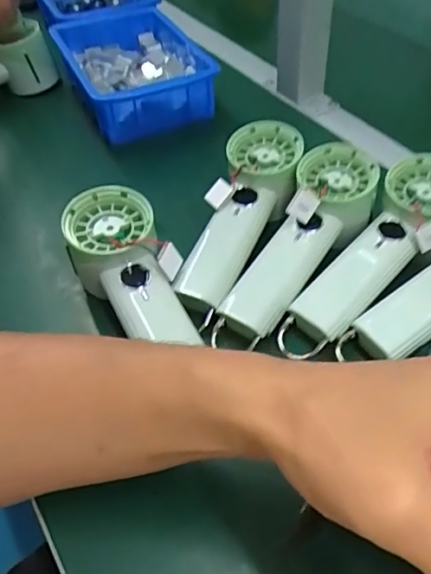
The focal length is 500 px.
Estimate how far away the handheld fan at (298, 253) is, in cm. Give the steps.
Opposite edges: (361, 151), (249, 350)
True size ≈ 17.0 cm
Size in the image = √((361 - 249)² + (350 - 151)²) = 228 px
Distance from the camera = focal length × true size / size in the image = 500 × 17.0 / 228 = 37.3 cm
